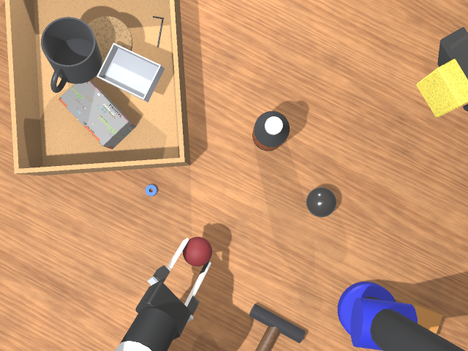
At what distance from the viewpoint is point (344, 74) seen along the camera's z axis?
1.049 metres

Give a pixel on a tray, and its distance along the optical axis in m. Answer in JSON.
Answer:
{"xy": [131, 72], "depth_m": 0.974}

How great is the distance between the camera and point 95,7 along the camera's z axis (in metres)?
1.052

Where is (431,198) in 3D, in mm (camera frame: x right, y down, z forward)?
(391, 46, 1041)

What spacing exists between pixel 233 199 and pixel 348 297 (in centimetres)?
28.9

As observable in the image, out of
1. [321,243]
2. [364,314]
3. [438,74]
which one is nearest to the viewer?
[438,74]

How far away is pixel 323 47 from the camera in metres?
1.051

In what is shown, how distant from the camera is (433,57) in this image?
1.050m

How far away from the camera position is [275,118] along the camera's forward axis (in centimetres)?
89.2

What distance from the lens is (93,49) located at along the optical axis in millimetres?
896

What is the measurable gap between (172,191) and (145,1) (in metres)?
0.384

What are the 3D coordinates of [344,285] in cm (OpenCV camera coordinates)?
(21.8, 21.7, 103.5)

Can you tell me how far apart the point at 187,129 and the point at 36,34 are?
361mm

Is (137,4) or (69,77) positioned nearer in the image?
(69,77)

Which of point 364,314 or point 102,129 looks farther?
point 102,129

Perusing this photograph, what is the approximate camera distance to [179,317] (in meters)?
0.804

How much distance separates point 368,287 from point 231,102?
0.447 m

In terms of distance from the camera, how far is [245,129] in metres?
1.046

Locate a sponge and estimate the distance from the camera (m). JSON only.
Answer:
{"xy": [444, 88], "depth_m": 0.721}
